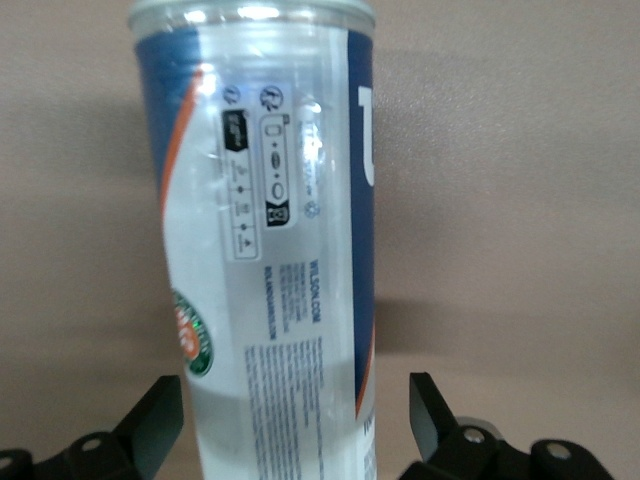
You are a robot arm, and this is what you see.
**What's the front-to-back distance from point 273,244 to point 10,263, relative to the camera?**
0.081 metres

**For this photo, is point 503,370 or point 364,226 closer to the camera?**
point 364,226

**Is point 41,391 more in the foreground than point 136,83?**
no

